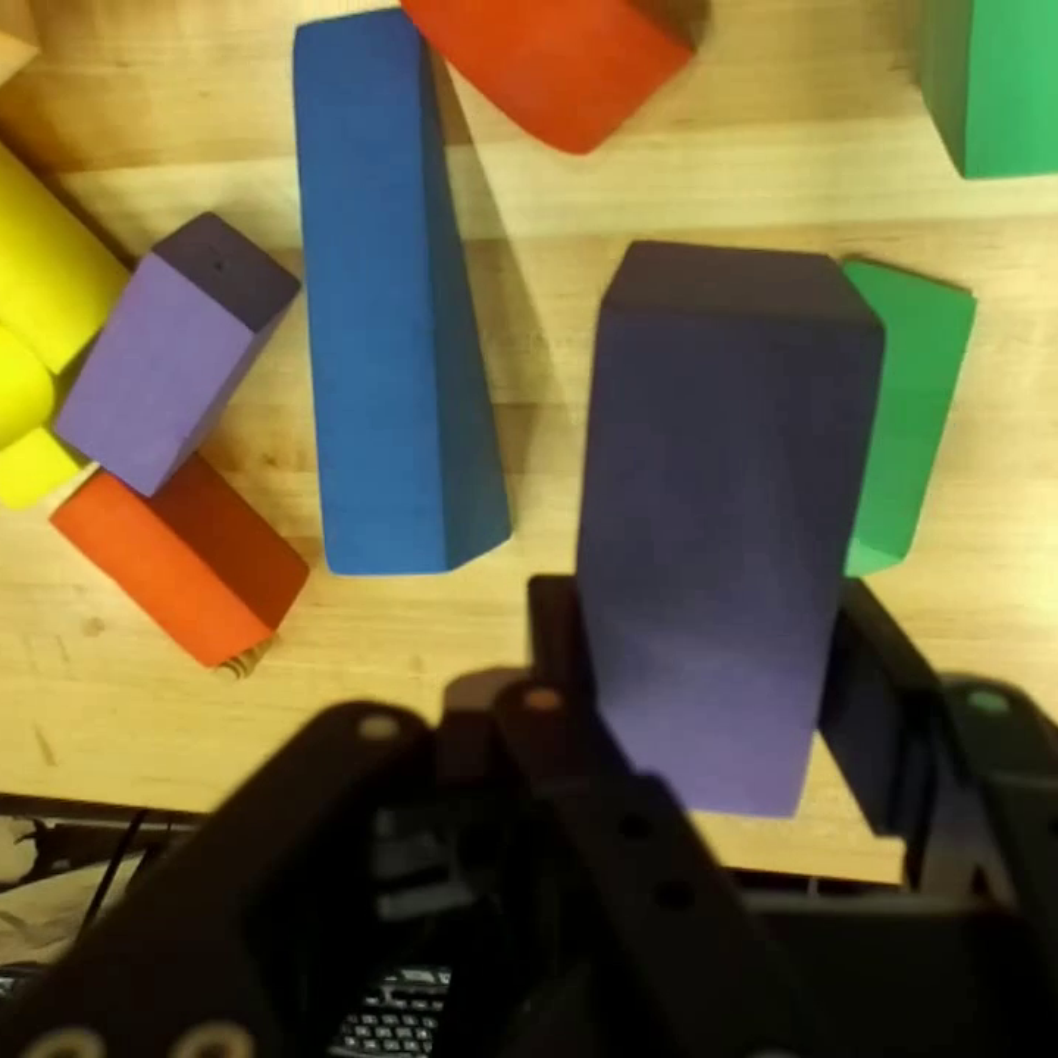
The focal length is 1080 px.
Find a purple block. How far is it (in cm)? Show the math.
Location: (728, 470)
Edges: (580, 516), (846, 542)
Span in pixels = sqrt((846 - 580)^2 + (542 - 516)^2) = 267 px
Real span: about 3.6 cm
Depth = focal length * real span / span in pixels = 1080 * 3.6 / 267 = 14.6 cm
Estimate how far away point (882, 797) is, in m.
0.14
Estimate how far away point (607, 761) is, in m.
0.11
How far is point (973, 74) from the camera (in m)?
0.19
